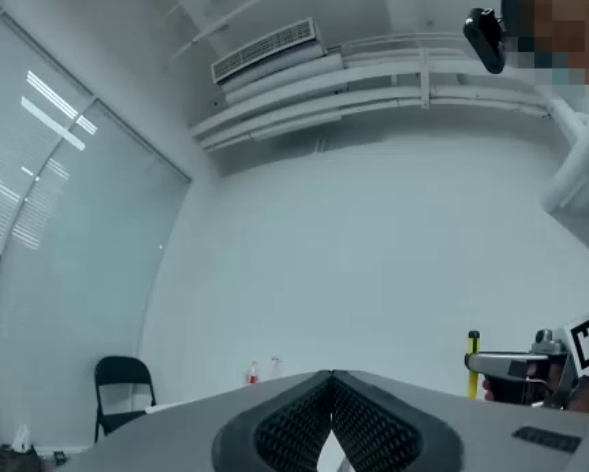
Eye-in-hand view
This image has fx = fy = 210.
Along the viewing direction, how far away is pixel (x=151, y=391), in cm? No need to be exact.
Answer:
The camera is 118 cm from pixel (x=151, y=391).
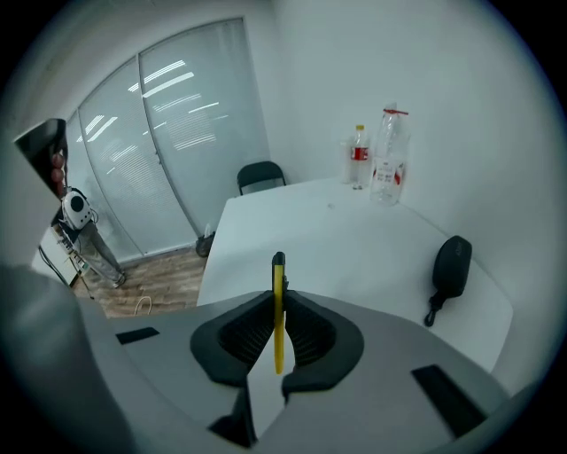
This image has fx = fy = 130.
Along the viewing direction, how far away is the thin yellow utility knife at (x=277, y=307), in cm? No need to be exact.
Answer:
The camera is 10 cm from the thin yellow utility knife at (x=277, y=307).
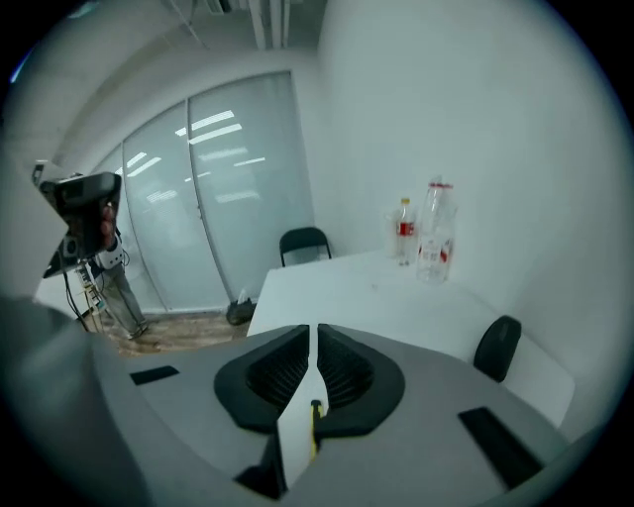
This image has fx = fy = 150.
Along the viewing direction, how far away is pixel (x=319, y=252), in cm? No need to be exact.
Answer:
The camera is 153 cm from pixel (x=319, y=252).
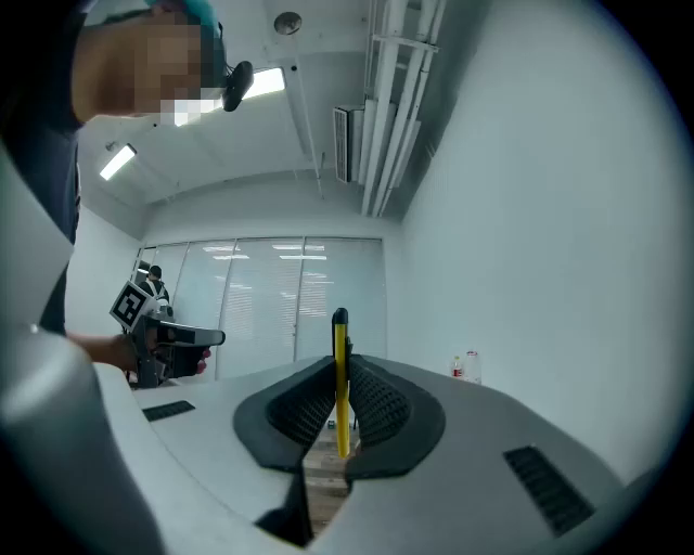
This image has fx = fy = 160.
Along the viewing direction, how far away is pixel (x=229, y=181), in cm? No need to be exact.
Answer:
The camera is 259 cm from pixel (x=229, y=181).
